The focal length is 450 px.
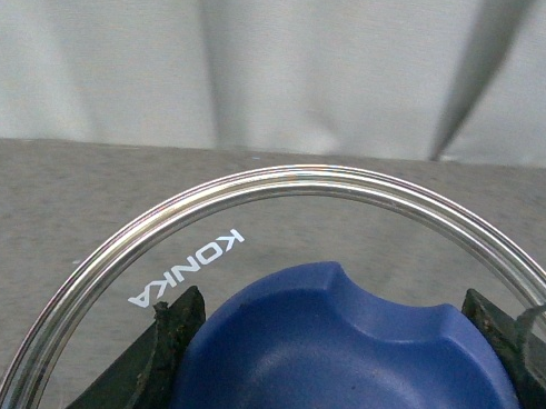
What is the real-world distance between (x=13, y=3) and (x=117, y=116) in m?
0.10

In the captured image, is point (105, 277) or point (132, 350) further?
point (105, 277)

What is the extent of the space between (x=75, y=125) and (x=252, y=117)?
15.2 cm

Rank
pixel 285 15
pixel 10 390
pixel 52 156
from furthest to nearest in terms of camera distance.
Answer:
1. pixel 52 156
2. pixel 285 15
3. pixel 10 390

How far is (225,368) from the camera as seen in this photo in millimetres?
80

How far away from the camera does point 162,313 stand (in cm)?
8.8

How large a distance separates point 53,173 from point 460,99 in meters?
0.33

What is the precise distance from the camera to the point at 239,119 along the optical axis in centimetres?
37.8

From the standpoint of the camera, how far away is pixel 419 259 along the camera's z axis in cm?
33.0

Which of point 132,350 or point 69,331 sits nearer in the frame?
point 132,350

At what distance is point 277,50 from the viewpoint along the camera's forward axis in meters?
0.33

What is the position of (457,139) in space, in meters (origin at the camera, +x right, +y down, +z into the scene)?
(0.155, -0.054, 0.369)

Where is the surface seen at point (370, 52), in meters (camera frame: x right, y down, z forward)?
(0.068, -0.105, 0.309)

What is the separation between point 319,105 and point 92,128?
0.19 metres

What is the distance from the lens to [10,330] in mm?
288

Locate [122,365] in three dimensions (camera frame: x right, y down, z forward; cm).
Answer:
(-2.5, 2.7, 7.4)

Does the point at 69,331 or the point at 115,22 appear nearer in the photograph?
the point at 69,331

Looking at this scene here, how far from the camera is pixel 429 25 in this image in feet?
0.94

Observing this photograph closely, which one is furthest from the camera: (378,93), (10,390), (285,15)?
(378,93)

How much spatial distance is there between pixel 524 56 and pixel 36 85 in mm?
358

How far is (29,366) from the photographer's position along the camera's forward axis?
12.2cm

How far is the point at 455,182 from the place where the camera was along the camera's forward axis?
0.38 metres

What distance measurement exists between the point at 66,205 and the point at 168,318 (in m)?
0.30
